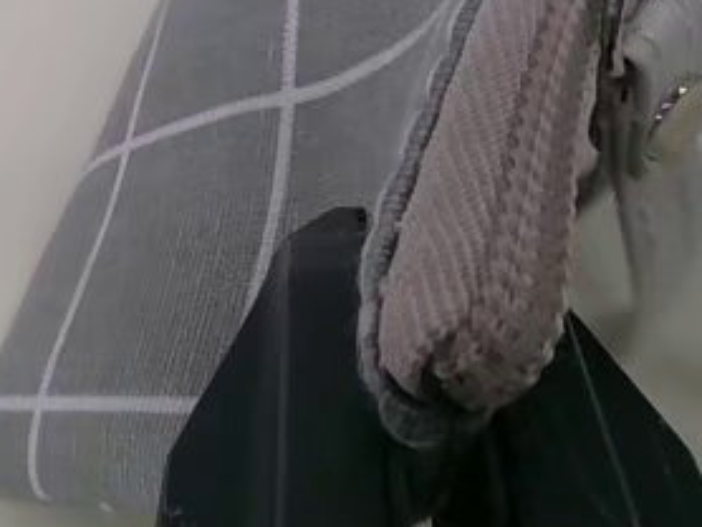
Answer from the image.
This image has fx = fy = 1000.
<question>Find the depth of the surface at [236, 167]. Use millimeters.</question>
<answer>130 mm</answer>
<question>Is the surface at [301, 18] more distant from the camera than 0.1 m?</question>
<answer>Yes</answer>
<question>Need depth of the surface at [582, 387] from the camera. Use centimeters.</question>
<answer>6.7 cm</answer>
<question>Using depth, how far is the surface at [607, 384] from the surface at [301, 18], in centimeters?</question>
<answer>8.1 cm</answer>
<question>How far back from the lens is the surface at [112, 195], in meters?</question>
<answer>0.154 m</answer>
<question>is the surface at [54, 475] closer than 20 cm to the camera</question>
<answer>Yes</answer>
